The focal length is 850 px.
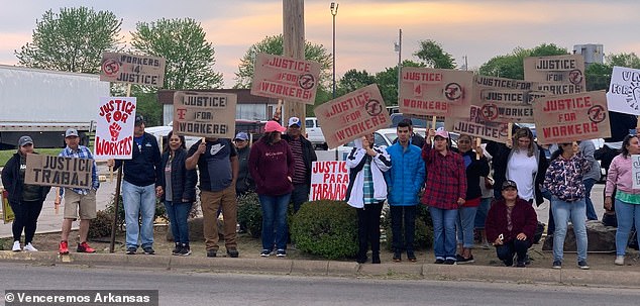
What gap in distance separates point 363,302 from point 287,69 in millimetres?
4831

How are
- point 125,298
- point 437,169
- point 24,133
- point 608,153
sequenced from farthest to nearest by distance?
1. point 24,133
2. point 608,153
3. point 437,169
4. point 125,298

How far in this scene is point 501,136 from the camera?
11.3 metres

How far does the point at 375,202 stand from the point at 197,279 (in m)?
2.40

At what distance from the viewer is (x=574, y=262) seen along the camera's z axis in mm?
10945

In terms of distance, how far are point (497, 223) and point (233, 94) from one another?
3.89 metres

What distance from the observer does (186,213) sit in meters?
11.6

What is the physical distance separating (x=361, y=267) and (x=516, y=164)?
2330mm

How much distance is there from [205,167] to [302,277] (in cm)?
203

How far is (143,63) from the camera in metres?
12.5

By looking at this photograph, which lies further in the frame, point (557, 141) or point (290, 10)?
point (290, 10)

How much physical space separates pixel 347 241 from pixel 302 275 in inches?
30.1

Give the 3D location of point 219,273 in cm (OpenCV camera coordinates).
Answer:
(-127, 152, 1079)

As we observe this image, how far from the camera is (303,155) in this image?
12.1 metres

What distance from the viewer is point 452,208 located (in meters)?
10.6

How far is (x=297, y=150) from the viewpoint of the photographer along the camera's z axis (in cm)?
1204

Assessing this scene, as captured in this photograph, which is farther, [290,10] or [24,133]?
[24,133]

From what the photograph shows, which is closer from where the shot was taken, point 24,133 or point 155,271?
point 155,271

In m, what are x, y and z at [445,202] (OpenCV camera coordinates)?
(1.56, 0.61, 10.56)

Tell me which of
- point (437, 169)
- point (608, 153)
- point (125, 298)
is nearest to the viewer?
point (125, 298)

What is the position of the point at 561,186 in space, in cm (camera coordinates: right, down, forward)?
(294, 41, 1035)

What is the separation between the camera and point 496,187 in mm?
11078

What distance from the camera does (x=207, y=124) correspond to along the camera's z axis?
11.3 metres
